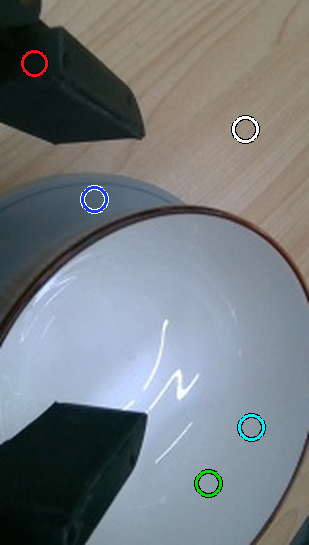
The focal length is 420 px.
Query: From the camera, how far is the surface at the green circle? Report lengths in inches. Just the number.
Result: 5.9
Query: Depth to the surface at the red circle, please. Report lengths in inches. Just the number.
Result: 2.4
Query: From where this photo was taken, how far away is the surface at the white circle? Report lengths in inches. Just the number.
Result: 8.1
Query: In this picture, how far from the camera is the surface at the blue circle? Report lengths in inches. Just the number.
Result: 6.6
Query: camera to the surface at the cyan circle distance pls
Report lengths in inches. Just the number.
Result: 6.0
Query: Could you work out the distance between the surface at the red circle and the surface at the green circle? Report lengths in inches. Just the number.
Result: 5.6
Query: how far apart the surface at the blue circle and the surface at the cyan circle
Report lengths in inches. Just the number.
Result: 4.0
